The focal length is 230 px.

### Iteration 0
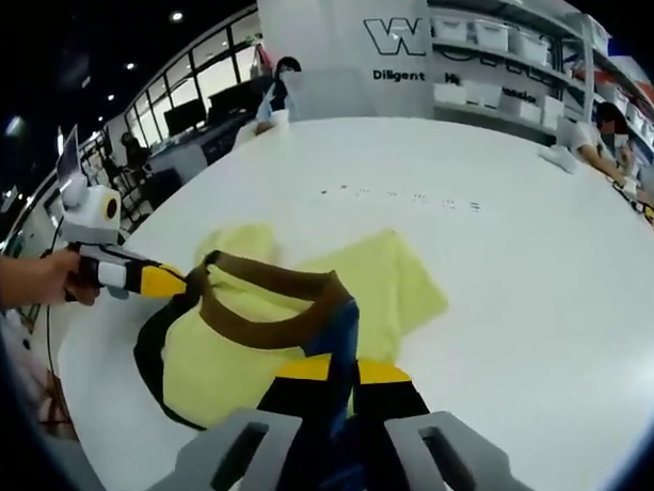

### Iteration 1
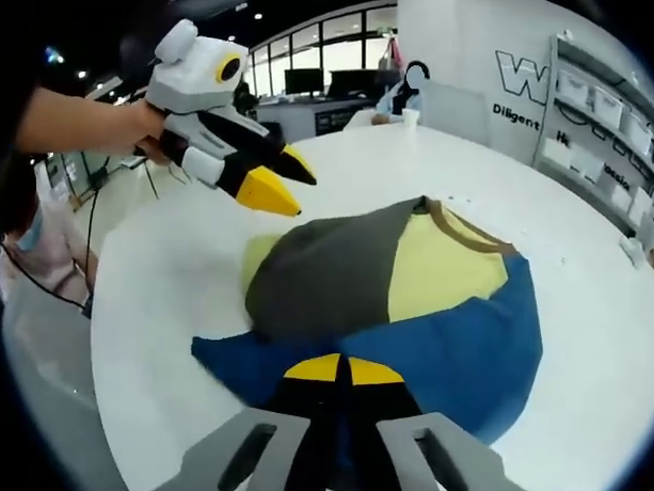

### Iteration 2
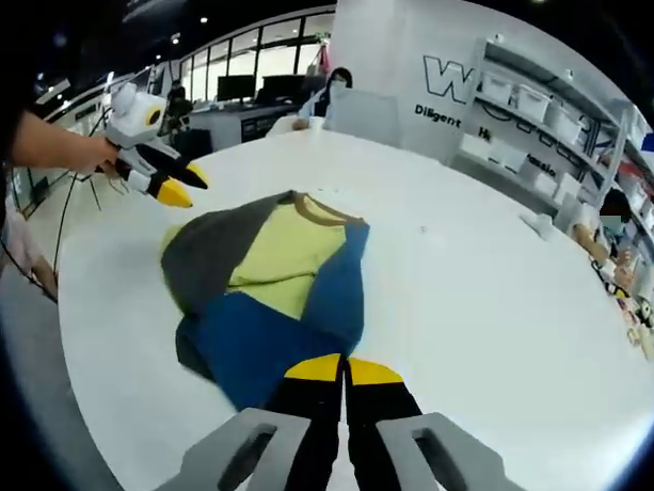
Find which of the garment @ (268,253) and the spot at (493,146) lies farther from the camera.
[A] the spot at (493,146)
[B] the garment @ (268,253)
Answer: A
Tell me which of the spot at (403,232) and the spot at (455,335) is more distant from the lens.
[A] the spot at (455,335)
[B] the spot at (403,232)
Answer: B
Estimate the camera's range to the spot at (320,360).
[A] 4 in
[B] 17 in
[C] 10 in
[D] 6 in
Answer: A
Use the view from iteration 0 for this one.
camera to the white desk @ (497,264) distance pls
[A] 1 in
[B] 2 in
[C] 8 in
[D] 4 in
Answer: C
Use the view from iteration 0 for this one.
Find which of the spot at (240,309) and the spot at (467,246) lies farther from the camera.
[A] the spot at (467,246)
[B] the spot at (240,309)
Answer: A
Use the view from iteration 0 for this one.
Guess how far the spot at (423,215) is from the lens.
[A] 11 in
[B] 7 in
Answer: A
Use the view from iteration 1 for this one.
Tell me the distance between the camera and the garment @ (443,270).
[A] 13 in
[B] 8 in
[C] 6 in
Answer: B
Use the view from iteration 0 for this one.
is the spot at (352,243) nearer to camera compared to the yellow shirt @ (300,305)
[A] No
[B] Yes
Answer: A
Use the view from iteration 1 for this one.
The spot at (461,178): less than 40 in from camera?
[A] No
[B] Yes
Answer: B
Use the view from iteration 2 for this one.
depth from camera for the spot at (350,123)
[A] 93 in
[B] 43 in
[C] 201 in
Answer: B
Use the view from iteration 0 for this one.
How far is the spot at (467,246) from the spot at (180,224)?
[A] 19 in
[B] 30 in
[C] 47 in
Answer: A
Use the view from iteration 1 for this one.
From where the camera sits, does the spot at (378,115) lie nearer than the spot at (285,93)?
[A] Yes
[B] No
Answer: A
